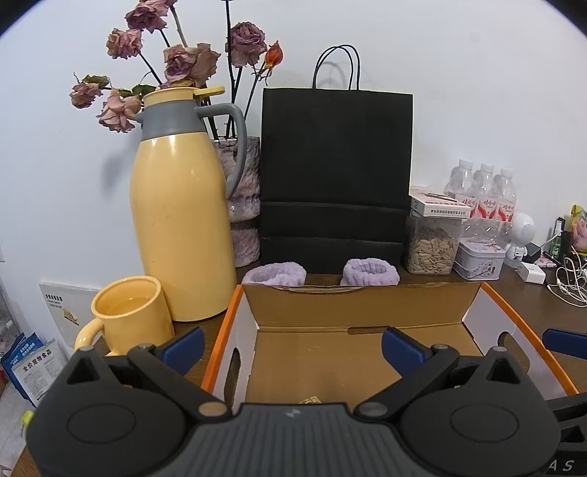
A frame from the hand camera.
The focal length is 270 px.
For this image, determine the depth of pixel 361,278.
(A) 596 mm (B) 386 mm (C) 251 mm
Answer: B
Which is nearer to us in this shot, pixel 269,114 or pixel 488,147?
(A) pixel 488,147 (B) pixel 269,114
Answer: B
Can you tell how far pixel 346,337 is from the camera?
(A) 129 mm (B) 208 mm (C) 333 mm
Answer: C
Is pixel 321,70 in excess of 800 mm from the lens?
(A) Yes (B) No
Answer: B
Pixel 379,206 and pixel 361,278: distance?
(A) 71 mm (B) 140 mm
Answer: B
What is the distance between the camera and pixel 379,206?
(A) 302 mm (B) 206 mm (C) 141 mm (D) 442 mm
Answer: D
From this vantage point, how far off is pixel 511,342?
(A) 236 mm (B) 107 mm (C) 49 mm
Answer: A
